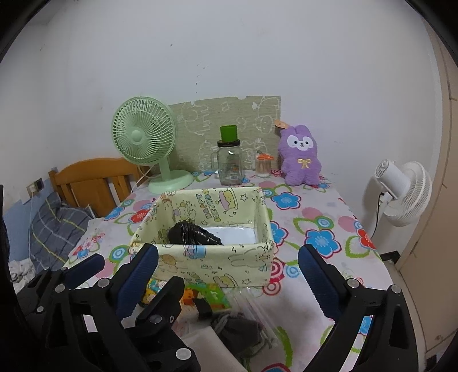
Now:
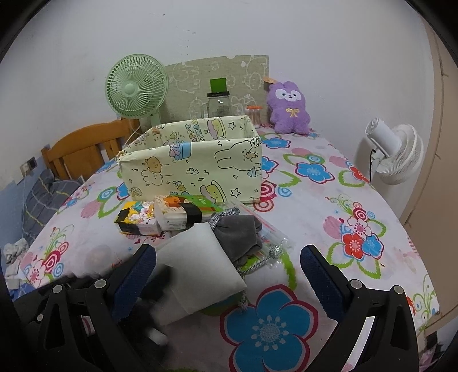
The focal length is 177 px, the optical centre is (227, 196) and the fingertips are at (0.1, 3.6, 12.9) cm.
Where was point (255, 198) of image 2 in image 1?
[264, 283]
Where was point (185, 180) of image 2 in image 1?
[199, 272]
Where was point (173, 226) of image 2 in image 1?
[187, 320]
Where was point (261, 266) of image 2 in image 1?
[264, 346]
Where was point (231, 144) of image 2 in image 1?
[244, 250]
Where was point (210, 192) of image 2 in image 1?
[223, 280]
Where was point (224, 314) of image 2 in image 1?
out of view
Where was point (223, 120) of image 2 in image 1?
[235, 191]
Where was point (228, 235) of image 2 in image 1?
[234, 335]
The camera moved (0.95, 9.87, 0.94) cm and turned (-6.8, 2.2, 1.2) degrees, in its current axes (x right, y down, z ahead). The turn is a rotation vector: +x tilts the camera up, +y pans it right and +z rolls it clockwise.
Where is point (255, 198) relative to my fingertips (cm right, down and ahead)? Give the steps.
In image 1: (264, 283)
Lens distortion: too large to triangulate
Depth ≈ 24.3 cm
Right of the camera = (x − centre x) × depth ÷ focal length = (255 − 227) × 24.3 ÷ 177 = 3.8 cm
Down from the camera = (y − centre y) × depth ÷ focal length = (198 − 196) × 24.3 ÷ 177 = 0.3 cm
Offset = (right, down, depth) − fingertips = (3.8, 0.3, 24.3) − (0.1, 3.6, 12.9) = (3.7, -3.3, 11.4) cm
If I closed now, would that point be between the fingertips? no
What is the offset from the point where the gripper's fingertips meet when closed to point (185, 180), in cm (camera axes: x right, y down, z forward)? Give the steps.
In image 1: (199, 272)
Lens distortion: too large to triangulate
Depth ≈ 22.6 cm
Right of the camera ≈ -5.6 cm
Down from the camera ≈ -2.1 cm
Offset = (right, down, depth) − fingertips = (-5.6, -2.1, 22.6) − (0.1, 3.6, 12.9) = (-5.7, -5.7, 9.7) cm
If I closed now, would that point be between the fingertips? no
